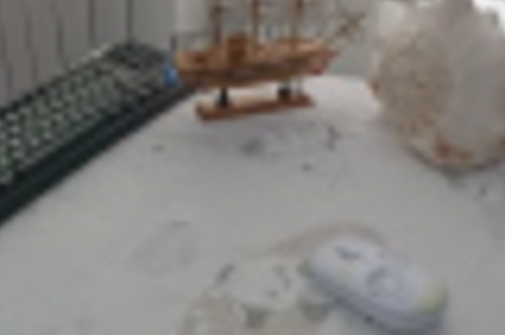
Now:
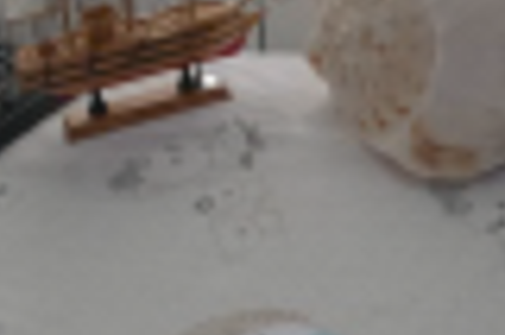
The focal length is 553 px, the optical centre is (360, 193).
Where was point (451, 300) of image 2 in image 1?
[451, 228]
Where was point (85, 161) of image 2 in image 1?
[218, 134]
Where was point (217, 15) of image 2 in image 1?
[312, 49]
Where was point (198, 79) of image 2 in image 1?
[294, 89]
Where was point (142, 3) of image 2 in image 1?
[262, 33]
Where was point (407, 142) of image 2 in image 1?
[430, 142]
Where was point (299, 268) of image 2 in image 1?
[368, 206]
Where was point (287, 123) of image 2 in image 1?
[352, 125]
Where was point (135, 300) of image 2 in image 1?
[273, 214]
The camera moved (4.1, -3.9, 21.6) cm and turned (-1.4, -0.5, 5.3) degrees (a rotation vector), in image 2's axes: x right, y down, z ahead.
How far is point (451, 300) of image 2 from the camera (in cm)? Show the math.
Match in image 1: (451, 228)
Lens distortion: small
Corrected for the turn = (451, 228) rotated by (1.4, 0.5, -5.3) degrees = (458, 206)
Shift in y = 206 - 300 = -94 px
Pixels from centre = 206 - 193 = 13 px
Depth = (focal length · move down - pixels from centre · move ahead) / shift = (553 · (-3.9) - 13 · 21.6) / (-94) = (-2156.7 - 280.8) / (-94) = -2437.5 / (-94) = 25.9 cm
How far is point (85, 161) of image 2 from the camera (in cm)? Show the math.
Match in image 1: (218, 134)
Lens distortion: too large to triangulate
Estimated depth ≈ 35.1 cm
